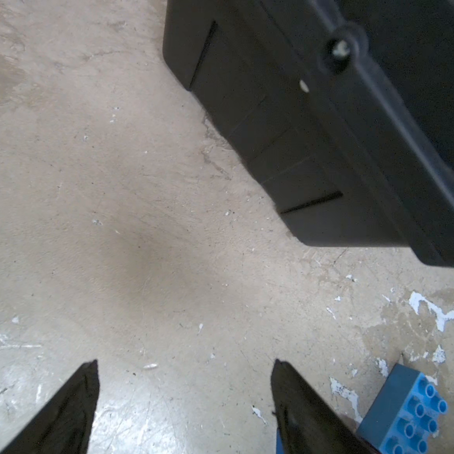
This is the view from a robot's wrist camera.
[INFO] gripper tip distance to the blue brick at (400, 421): 8 inches.
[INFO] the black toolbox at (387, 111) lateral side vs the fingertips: Right.
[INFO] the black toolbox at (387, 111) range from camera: 4 inches.
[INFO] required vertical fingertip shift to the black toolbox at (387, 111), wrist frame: 3 inches up.
